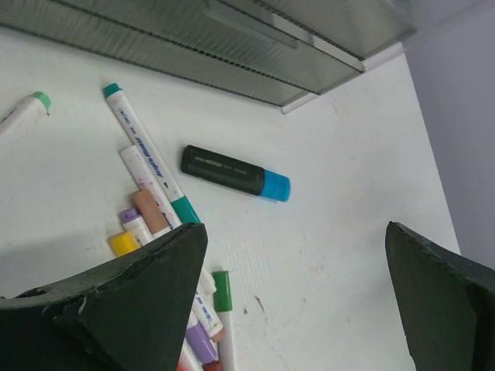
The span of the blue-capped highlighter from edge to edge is 2.4 cm.
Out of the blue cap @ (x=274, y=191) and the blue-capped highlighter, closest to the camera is the blue-capped highlighter.
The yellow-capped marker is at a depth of 21.1 cm.
